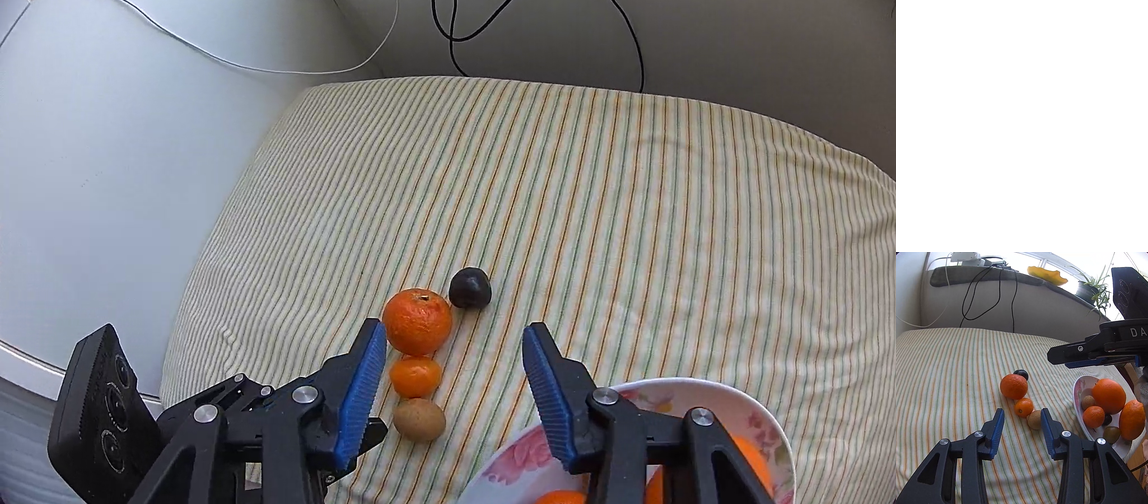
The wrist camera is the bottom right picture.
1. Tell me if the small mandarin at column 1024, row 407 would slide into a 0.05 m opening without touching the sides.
yes
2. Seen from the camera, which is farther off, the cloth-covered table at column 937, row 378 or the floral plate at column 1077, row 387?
the floral plate
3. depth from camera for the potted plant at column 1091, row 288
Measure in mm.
387 mm
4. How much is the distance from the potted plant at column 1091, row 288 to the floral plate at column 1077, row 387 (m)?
0.565 m
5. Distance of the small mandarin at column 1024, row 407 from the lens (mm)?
147 mm
